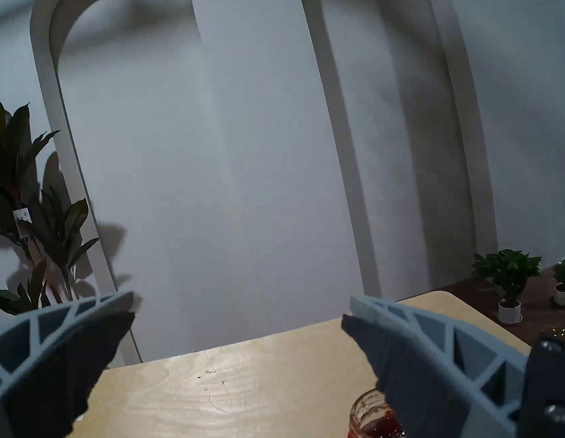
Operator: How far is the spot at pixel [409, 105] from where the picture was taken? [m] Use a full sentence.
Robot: The camera is separated from the spot at pixel [409, 105] by 1.78m.
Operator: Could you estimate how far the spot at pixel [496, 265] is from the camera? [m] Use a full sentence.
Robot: The spot at pixel [496, 265] lies at roughly 1.59m from the camera.
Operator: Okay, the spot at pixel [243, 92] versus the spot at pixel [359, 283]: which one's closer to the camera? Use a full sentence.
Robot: In the comparison between the spot at pixel [243, 92] and the spot at pixel [359, 283], the closer to the camera is the spot at pixel [243, 92].
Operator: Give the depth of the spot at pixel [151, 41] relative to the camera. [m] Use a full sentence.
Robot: The estimated depth of the spot at pixel [151, 41] from the camera is 1.52m.
